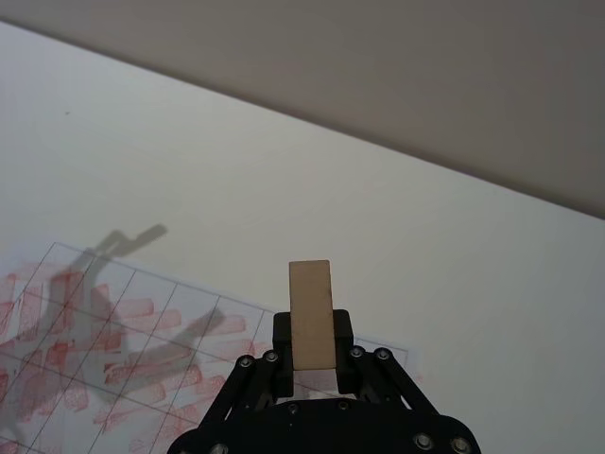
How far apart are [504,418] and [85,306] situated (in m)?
0.287

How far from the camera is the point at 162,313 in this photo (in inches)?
10.11

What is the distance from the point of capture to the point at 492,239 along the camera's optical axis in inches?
11.46

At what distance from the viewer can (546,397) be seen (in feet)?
0.778

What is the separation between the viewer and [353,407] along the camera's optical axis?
0.110m

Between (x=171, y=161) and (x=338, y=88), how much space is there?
0.163m

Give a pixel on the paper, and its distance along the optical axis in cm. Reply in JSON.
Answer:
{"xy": [114, 322], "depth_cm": 25.3}

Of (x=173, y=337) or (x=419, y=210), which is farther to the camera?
(x=419, y=210)

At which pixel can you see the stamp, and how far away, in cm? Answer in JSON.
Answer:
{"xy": [312, 316], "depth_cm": 16.0}

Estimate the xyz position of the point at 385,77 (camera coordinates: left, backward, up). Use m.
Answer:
(-0.069, -0.315, 0.128)

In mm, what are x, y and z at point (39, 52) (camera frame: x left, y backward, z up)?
(263, -366, 174)

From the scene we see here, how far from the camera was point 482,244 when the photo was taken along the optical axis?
289mm

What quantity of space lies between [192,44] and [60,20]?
0.507 ft

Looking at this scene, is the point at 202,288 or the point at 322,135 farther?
the point at 322,135

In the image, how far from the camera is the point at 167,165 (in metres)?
0.311

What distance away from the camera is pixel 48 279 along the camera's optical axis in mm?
266

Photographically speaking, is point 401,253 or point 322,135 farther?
point 322,135

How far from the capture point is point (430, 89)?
0.307m

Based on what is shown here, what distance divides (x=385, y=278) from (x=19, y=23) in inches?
18.48
